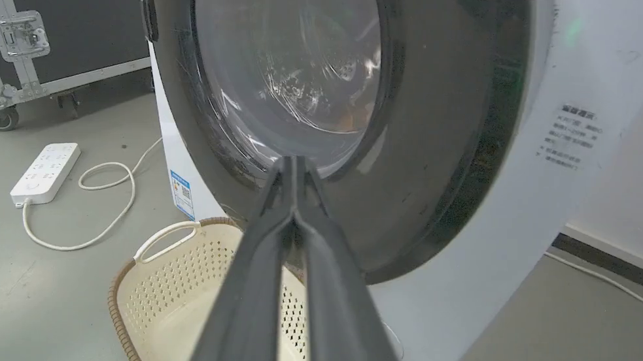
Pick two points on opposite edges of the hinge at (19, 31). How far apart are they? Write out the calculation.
Physical span ≈ 11.5 cm
Edge pixels: (15, 15), (27, 57)
Span in the image = √((27 - 15)² + (57 - 15)²) = 44 px
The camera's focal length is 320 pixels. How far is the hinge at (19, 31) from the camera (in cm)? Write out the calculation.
Distance from the camera = focal length × physical span / span in the image = 320 × 11.5 / 44 = 83.6 cm
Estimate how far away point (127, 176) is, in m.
0.889
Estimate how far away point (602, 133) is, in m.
0.214
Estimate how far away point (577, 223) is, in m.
0.706
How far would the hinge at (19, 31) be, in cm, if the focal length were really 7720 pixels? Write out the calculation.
Distance from the camera = focal length × physical span / span in the image = 7720 × 11.5 / 44 = 2017.7 cm
